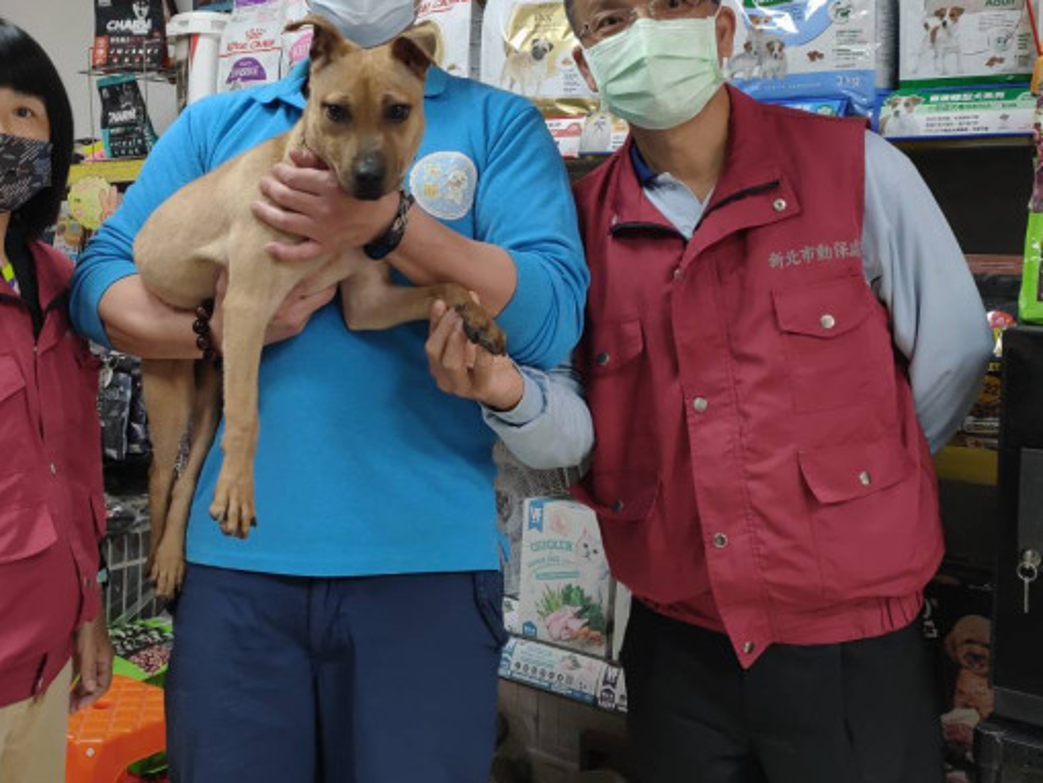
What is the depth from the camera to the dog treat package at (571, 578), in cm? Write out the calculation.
Opposite edges: (570, 498), (561, 646)
True span across the view ≈ 31.7 cm
Span in the image = √((570 - 561)² + (646 - 498)²) = 148 px
Focal length ≈ 1050 px
Depth = focal length × true span / span in the image = 1050 × 31.7 / 148 = 224.9 cm
